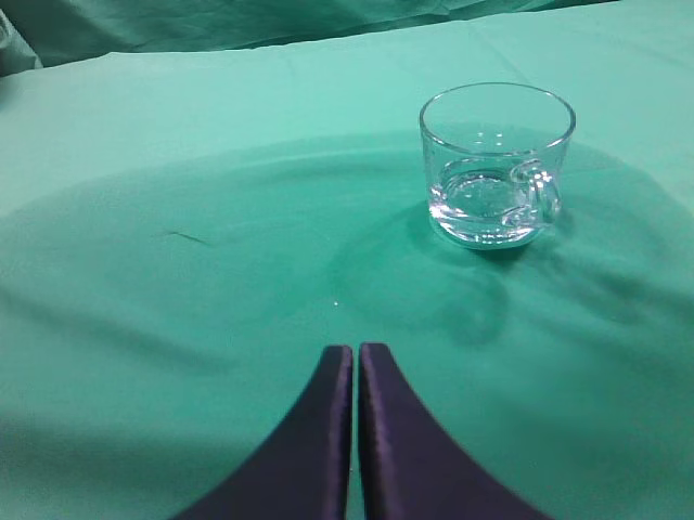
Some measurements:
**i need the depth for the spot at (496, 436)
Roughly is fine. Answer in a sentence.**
The spot at (496, 436) sits about 24 cm away.

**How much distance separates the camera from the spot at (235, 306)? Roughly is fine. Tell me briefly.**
About 32 cm.

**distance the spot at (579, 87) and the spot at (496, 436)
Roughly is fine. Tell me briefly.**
37 cm

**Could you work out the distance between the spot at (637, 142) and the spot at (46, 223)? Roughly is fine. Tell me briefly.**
Approximately 45 cm.

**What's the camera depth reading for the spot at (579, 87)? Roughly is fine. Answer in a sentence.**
The spot at (579, 87) sits about 49 cm away.

